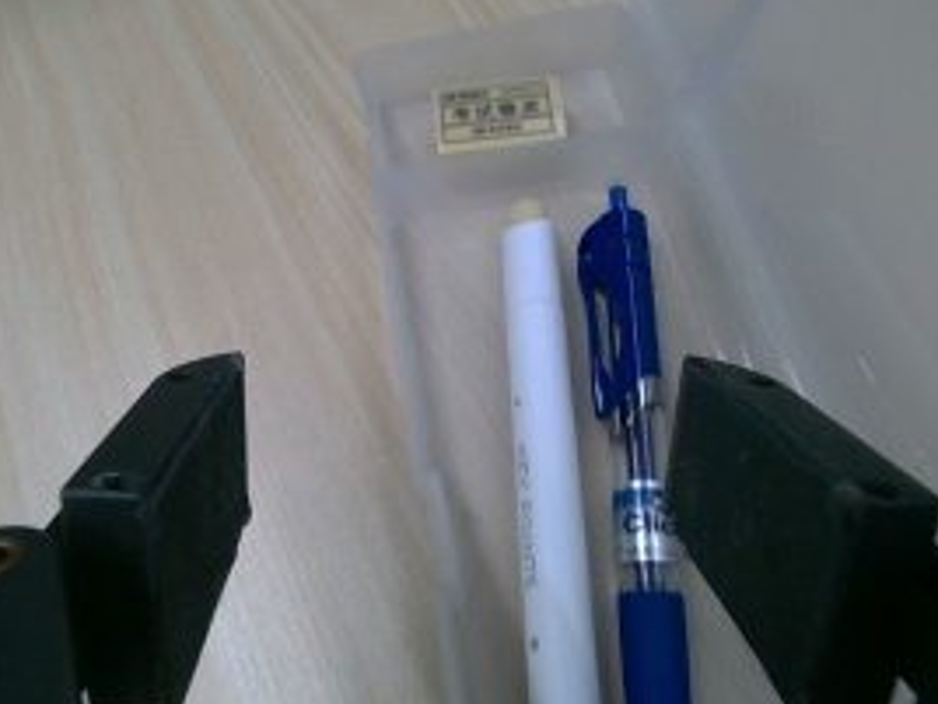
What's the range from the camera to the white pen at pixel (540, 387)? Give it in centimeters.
15.9 centimeters

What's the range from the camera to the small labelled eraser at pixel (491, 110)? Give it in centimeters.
19.3 centimeters

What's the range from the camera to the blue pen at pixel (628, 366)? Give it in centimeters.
15.9 centimeters

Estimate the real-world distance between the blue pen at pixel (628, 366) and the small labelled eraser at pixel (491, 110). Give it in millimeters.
77 millimeters

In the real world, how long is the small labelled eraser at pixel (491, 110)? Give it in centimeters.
3.1 centimeters

